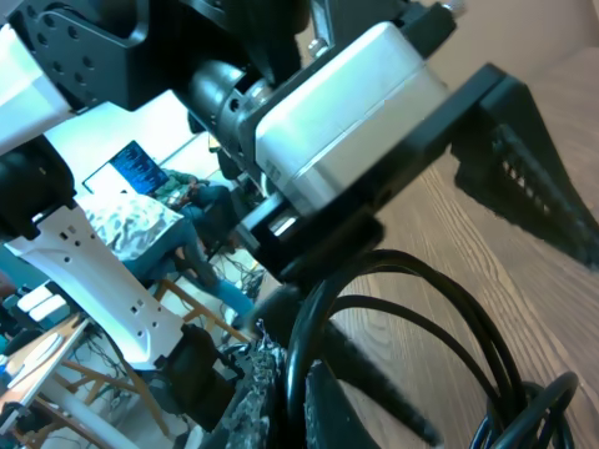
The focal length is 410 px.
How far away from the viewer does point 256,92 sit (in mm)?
182

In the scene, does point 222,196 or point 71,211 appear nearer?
point 71,211

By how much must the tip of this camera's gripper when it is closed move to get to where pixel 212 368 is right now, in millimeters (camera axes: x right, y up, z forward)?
(-109, -147, 414)

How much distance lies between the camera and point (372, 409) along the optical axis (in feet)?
1.429

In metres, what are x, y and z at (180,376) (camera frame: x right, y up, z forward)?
(-0.137, -0.174, 0.464)

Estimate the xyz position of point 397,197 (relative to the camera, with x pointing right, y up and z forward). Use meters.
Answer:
(0.194, 0.053, 0.801)

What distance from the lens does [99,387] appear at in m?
2.464

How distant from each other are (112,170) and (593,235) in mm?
2973

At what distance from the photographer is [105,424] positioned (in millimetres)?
1625

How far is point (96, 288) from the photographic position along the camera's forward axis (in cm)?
41.5

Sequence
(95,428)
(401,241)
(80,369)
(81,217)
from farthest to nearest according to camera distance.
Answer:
(80,369) → (95,428) → (401,241) → (81,217)

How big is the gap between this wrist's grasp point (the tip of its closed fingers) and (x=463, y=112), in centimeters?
11.2

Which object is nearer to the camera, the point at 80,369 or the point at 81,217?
the point at 81,217

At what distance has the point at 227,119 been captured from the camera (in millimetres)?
186

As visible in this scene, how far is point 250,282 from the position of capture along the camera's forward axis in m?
3.099

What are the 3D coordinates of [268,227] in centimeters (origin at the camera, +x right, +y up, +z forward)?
(-1.2, -0.1, 15.6)

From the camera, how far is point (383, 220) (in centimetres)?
76.5

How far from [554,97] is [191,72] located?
0.753 meters

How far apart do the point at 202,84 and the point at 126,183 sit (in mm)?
2835

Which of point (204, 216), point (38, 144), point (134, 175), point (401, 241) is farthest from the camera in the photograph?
point (204, 216)

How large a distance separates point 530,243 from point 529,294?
0.084 meters

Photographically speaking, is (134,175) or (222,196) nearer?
(134,175)

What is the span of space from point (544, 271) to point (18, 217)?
0.529 meters

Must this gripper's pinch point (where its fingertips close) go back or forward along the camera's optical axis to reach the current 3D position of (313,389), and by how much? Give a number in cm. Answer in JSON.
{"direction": "back", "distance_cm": 2.3}

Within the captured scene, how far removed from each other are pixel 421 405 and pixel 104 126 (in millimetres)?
4295

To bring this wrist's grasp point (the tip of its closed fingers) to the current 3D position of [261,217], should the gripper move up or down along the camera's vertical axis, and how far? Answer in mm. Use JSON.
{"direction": "up", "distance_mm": 37}

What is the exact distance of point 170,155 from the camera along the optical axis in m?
4.111
